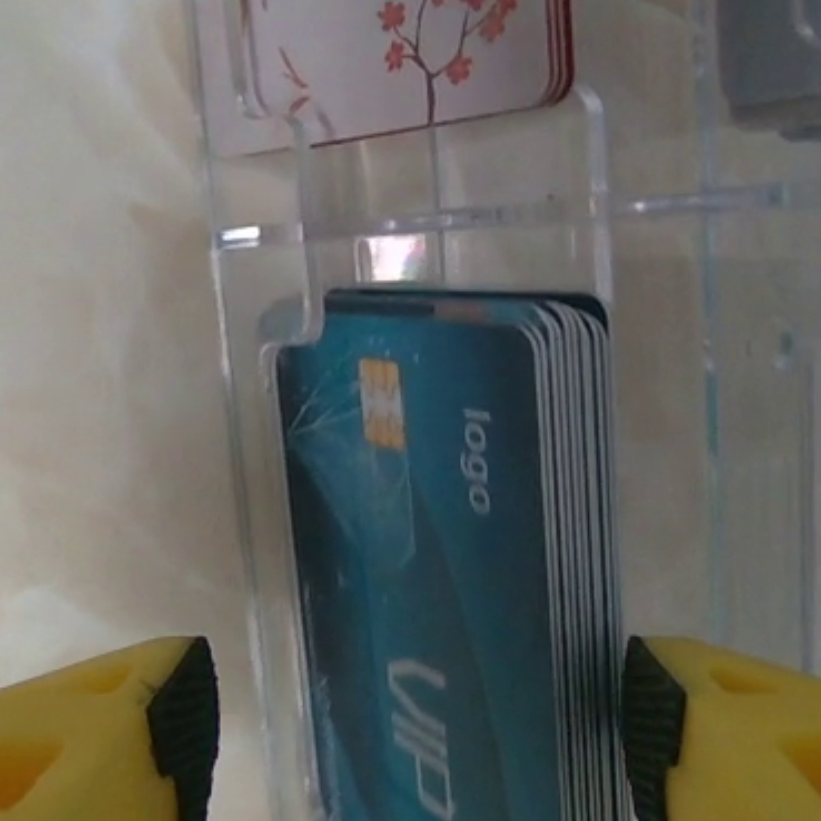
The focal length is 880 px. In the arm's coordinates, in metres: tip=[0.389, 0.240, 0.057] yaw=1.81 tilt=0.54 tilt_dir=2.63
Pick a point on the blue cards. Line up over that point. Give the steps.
Blue cards: pixel (439, 653)
Going straight down, the gripper lands at: (364, 620)
Offset right in the image ≈ 0.007 m
Offset up in the image ≈ -0.002 m
Image right, in the arm's axes = (cos(yaw), sin(yaw)) = (cos(1.81), sin(1.81)) = (-0.237, 0.972)
Image up, in the arm's axes = (-sin(yaw), cos(yaw)) = (-0.972, -0.237)
Move = offset right × image right + offset up × image up = 0.007 × (-0.237, 0.972) + (-0.002) × (-0.972, -0.237) = (0.000, 0.007) m
Target = tip + move = (0.389, 0.240) + (0.000, 0.007) = (0.389, 0.247) m
Distance to move = √(0.000² + 0.007²) = 0.007 m
Lined up already (within 0.02 m)? 0.007 < 0.02, so yes
